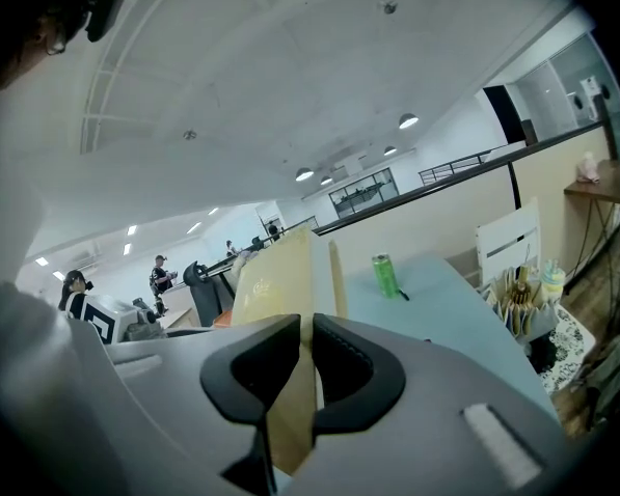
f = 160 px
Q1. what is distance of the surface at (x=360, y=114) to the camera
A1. 3.31 meters

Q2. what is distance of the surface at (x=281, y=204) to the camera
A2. 5.77 meters

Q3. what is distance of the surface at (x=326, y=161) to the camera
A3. 5.52 meters

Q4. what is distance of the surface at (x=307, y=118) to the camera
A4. 3.02 meters

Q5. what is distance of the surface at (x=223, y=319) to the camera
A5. 0.67 meters

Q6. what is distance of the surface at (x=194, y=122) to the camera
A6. 1.85 meters

